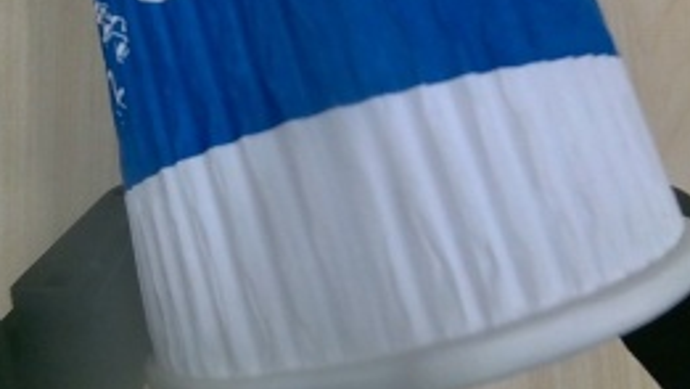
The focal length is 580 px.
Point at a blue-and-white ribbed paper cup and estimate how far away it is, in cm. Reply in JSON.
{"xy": [408, 226], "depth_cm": 5.2}
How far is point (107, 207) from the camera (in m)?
0.085
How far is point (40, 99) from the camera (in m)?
0.172
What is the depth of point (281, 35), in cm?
5.3
